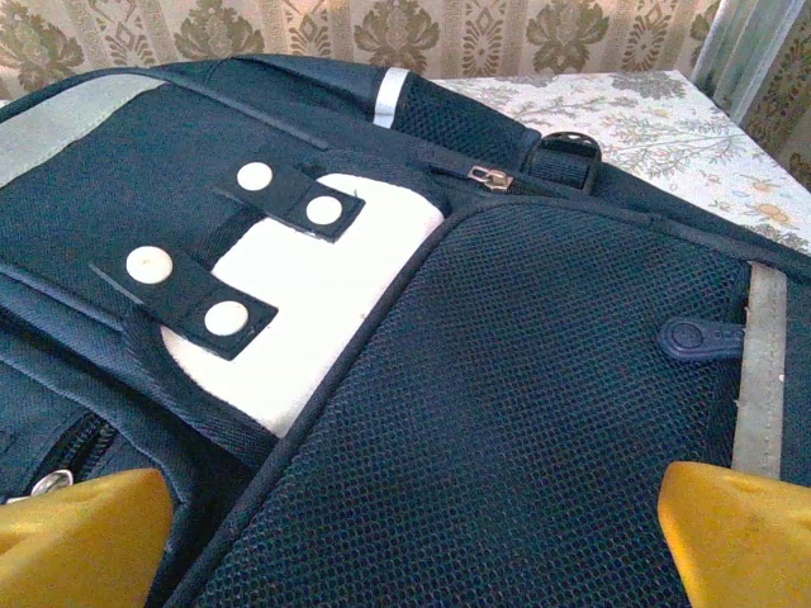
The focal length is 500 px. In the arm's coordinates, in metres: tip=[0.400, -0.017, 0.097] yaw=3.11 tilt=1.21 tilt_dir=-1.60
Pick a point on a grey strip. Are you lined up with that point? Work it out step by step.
Grey strip: at (758, 431)
Where the gripper would land if lowered straight down: (416, 542)
Offset right in the picture ≈ 0.084 m
Offset up in the picture ≈ 0.021 m
Picture right, in the arm's axes = (cos(yaw), sin(yaw)) = (cos(3.11), sin(3.11)) = (-1.000, 0.032)
Picture up, in the arm's axes = (-sin(yaw), cos(yaw)) = (-0.032, -1.000)
Move = offset right * picture right + offset up * picture up = 0.084 * (-1.000, 0.032) + 0.021 * (-0.032, -1.000) = (-0.085, -0.018) m
Goal = tip + move = (0.400, -0.017) + (-0.085, -0.018) = (0.315, -0.035) m
Length of the move = sqrt((-0.085)^2 + (-0.018)^2) = 0.087 m
Lined up (within 0.02 m)? 0.087 >= 0.02, so no
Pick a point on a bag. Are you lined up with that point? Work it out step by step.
Bag: at (319, 279)
Where the gripper would land if lowered straight down: (416, 542)
Offset right in the picture ≈ -0.032 m
Offset up in the picture ≈ 0.088 m
Picture right, in the arm's axes = (cos(yaw), sin(yaw)) = (cos(3.11), sin(3.11)) = (-1.000, 0.032)
Picture up, in the arm's axes = (-sin(yaw), cos(yaw)) = (-0.032, -1.000)
Move = offset right * picture right + offset up * picture up = -0.032 * (-1.000, 0.032) + 0.088 * (-0.032, -1.000) = (0.029, -0.089) m
Goal = tip + move = (0.400, -0.017) + (0.029, -0.089) = (0.429, -0.106) m
Length of the move = sqrt(0.029^2 + (-0.089)^2) = 0.094 m
Lined up (within 0.02 m)? 0.094 >= 0.02, so no
